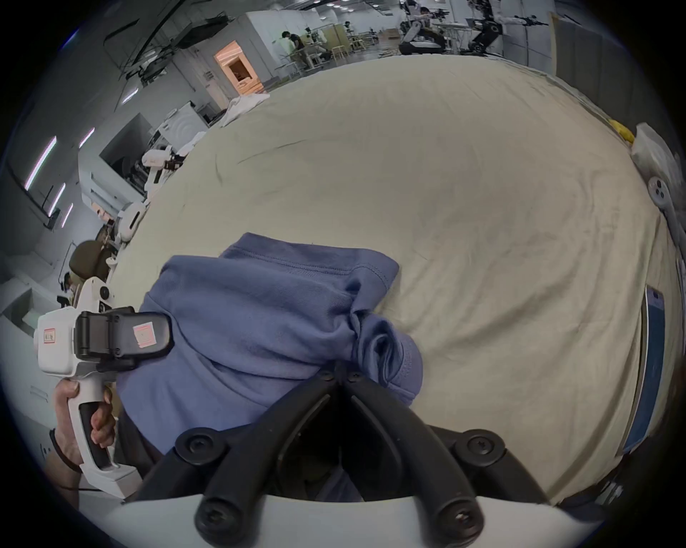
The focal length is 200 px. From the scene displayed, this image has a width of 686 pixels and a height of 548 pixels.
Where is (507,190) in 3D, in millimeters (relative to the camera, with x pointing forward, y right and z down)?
(117, 131, -67)

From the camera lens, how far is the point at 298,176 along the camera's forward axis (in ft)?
0.675

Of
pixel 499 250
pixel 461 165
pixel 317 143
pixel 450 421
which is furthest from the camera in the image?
pixel 317 143

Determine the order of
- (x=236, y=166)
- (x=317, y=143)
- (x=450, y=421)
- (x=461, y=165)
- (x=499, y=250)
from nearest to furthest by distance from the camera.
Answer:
1. (x=450, y=421)
2. (x=499, y=250)
3. (x=461, y=165)
4. (x=317, y=143)
5. (x=236, y=166)

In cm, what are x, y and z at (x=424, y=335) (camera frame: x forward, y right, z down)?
(10.9, 4.8, 3.6)

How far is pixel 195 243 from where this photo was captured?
0.799 ft

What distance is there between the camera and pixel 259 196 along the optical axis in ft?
0.718

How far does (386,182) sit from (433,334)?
12.4 centimetres

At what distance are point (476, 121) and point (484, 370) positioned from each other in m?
0.252

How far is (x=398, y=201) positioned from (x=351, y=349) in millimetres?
113

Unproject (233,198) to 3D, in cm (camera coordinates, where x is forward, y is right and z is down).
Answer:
(24.5, -15.2, -10.6)

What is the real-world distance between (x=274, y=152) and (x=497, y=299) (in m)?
0.319

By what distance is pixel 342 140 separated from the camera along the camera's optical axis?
0.208 metres

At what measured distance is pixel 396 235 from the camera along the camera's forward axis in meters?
0.137

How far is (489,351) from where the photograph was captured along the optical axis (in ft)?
0.298

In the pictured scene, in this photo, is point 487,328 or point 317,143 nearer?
point 487,328

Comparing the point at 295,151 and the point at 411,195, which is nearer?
the point at 411,195

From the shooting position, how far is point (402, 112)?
0.648 ft

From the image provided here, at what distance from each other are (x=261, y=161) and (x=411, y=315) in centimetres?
29.2

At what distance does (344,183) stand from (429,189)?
7.7 centimetres

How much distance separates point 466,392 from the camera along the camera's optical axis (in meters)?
0.087

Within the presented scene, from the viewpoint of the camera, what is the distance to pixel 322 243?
6.14 inches

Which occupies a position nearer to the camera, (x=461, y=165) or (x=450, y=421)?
(x=450, y=421)
